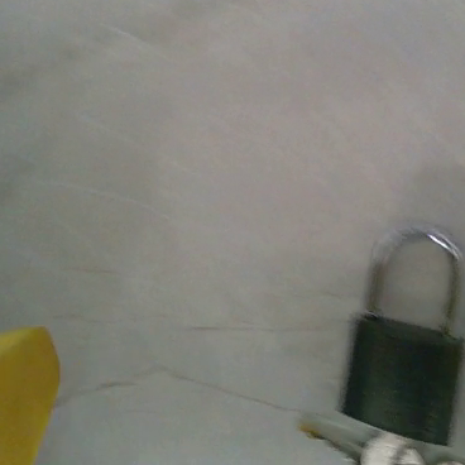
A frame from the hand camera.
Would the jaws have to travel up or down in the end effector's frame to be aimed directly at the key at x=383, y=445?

down

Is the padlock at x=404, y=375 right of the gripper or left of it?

right

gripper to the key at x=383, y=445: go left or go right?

right

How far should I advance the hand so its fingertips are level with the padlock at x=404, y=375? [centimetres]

~2.7 cm

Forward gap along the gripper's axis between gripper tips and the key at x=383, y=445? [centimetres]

~2.9 cm

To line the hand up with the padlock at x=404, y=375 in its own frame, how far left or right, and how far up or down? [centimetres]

right: 2.8 cm and down: 3.7 cm

